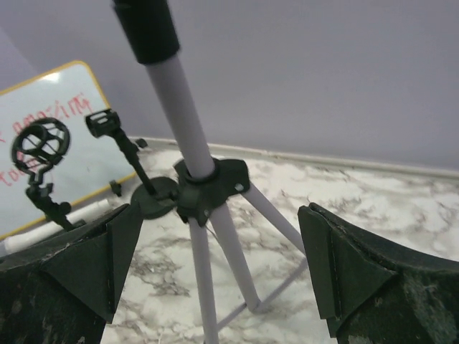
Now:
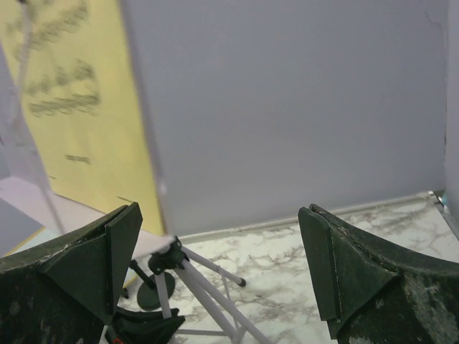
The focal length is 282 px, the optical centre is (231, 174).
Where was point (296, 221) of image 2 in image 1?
[354, 166]
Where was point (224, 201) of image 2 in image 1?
[270, 113]
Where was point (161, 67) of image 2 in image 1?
out of view
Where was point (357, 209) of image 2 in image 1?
[446, 175]
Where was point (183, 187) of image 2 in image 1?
[221, 77]
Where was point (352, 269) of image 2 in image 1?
on the gripper
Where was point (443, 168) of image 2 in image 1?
out of view
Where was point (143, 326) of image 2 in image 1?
hidden
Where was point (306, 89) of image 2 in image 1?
out of view
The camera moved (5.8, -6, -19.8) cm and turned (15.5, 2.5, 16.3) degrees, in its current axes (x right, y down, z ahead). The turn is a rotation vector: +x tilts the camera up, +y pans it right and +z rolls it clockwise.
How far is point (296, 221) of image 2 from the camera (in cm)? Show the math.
In image 1: (354, 166)
Lens distortion: small
Without the rotation = (354, 166) rotated by (-15.5, -2.5, -16.3) degrees = (345, 209)
Shift in x = 345 − 296 = 49 px
Pixels from centre = 345 − 231 = 114 px
Depth = (focal length × move right − pixels from centre × move ahead) ÷ shift = (282 × 5.8 − 114 × (-19.8)) ÷ 49 = (1635.6 − (-2257.2)) ÷ 49 = 3892.8 ÷ 49 = 79.4 cm
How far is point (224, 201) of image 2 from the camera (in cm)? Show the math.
In image 1: (270, 113)
Lens distortion: small
Without the rotation = (270, 113) rotated by (-15.5, -2.5, -16.3) degrees = (249, 183)
Shift in x = 249 − 224 = 25 px
Pixels from centre = 249 − 231 = 18 px
Depth = (focal length × move right − pixels from centre × move ahead) ÷ shift = (282 × 5.8 − 18 × (-19.8)) ÷ 25 = (1635.6 − (-356.4)) ÷ 25 = 1992 ÷ 25 = 79.7 cm
